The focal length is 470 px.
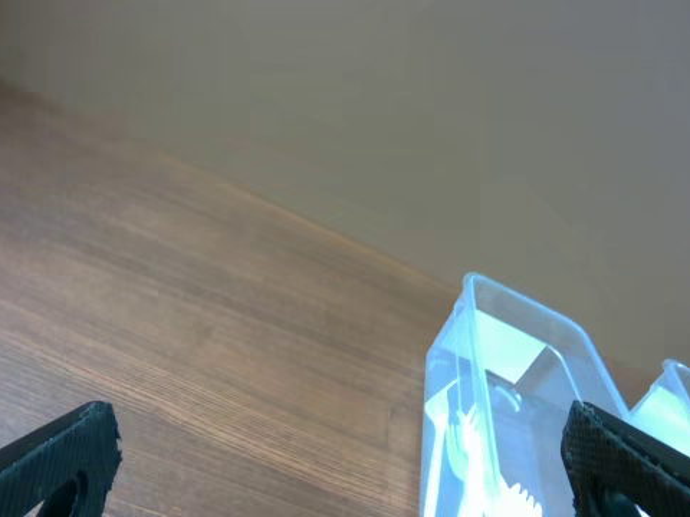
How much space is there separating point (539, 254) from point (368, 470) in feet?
1.319

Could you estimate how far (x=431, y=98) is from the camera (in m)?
0.542

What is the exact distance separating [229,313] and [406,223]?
0.967 feet

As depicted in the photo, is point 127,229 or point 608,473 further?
point 127,229

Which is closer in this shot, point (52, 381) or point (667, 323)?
point (52, 381)

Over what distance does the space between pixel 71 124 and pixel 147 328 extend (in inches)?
14.67

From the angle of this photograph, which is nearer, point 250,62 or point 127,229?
point 127,229

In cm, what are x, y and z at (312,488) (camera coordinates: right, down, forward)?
(-2.1, 15.0, 30.1)

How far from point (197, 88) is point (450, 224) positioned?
0.364m

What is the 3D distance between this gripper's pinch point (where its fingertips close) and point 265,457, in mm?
238

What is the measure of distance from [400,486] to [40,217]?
0.375m

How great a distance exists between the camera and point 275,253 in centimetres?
52.8

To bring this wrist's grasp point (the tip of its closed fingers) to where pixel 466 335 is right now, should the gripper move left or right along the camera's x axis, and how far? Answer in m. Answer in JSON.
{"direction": "right", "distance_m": 0.099}

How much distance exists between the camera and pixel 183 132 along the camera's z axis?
1.994ft

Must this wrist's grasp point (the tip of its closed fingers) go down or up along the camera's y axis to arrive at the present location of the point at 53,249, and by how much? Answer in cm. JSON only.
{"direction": "up", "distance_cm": 4.2}

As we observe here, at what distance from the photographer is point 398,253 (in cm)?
64.4

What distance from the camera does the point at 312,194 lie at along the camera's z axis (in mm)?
620

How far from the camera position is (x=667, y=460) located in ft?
0.224

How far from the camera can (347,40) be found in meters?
0.528

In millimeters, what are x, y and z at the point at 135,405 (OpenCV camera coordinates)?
(-134, 95, 297)

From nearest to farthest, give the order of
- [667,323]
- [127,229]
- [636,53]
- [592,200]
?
[127,229] < [636,53] < [592,200] < [667,323]

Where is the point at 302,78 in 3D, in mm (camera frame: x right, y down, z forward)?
(-51, -214, 554)

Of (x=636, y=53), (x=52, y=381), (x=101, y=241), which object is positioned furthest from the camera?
(x=636, y=53)

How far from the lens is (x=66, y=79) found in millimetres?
596

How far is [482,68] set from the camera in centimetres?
51.9

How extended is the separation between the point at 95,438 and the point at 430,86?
52.6cm

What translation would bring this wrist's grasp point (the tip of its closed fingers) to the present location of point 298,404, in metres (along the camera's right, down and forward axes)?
(-0.035, 0.078, 0.261)
